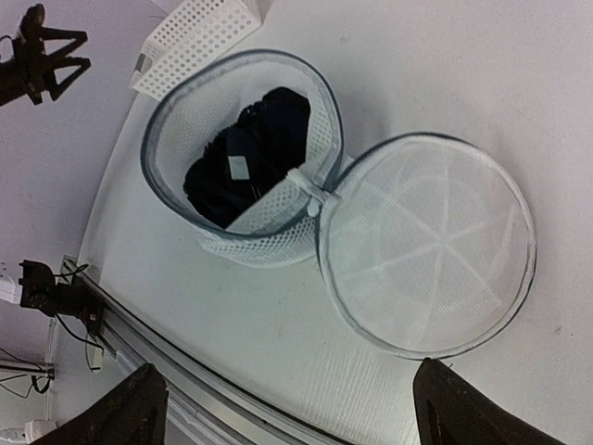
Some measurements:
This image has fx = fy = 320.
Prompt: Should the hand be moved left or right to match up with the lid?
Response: Right

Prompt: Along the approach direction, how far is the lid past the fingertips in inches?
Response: 4.1 inches

